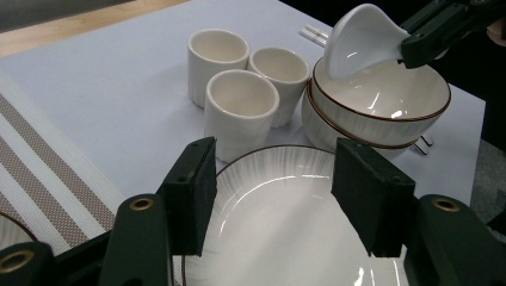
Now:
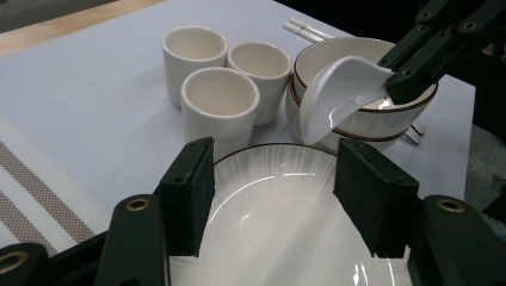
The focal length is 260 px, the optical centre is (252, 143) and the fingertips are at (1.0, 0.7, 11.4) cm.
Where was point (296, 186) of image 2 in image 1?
[309, 187]
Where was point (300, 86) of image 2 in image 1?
[317, 91]
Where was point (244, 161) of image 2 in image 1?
[261, 160]
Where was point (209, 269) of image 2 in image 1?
[219, 265]
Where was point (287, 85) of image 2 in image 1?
[304, 90]
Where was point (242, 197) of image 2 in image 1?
[258, 194]
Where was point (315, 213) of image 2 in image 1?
[324, 213]
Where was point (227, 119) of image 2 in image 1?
[248, 120]
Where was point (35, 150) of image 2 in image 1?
[63, 138]
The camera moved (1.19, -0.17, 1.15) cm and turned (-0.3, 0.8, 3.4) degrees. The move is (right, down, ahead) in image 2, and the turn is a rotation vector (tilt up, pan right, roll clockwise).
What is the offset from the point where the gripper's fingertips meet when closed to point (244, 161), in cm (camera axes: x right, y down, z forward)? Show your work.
Same point in image 1: (261, 160)
Lens distortion: small
Without the rotation = (261, 160) rotated by (0.3, -0.8, -3.4) degrees = (258, 158)
Disparity in x = 258 - 244 = 14 px
Pixels from centre = 258 - 252 = 6 px
Depth = (focal length · move right - pixels from centre · move ahead) / disparity = (260 · 1.19 - 6 · 1.15) / 14 = (309.4 - 6.9) / 14 = 302.5 / 14 = 21.6 cm
Right of the camera = (x - centre x) · depth / focal length = (244 - 252) · 21.6 / 260 = -0.7 cm
Down from the camera = (y - centre y) · depth / focal length = (161 - 143) · 21.6 / 260 = 1.5 cm
From the fingertips = (right, down, depth) - fingertips = (-0.7, 1.5, 21.6) - (1.0, 0.7, 11.4) = (-1.7, 0.8, 10.2) cm
Would closing now pinch that exact spot? no
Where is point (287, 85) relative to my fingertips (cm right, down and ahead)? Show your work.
Same point in image 1: (304, 90)
Lens distortion: small
Without the rotation = (304, 90) rotated by (0.3, -0.8, -3.4) degrees = (297, 86)
Disparity in x = 297 - 287 = 10 px
Pixels from centre = 297 - 252 = 45 px
Depth = (focal length · move right - pixels from centre · move ahead) / disparity = (260 · 1.19 - 45 · 1.15) / 10 = (309.4 - 51.75) / 10 = 257.65 / 10 = 25.8 cm
Right of the camera = (x - centre x) · depth / focal length = (287 - 252) · 25.8 / 260 = 3.5 cm
Down from the camera = (y - centre y) · depth / focal length = (85 - 143) · 25.8 / 260 = -5.8 cm
From the fingertips = (right, down, depth) - fingertips = (3.5, -5.8, 25.8) - (1.0, 0.7, 11.4) = (2.5, -6.5, 14.4) cm
Would closing now pinch that exact spot? no
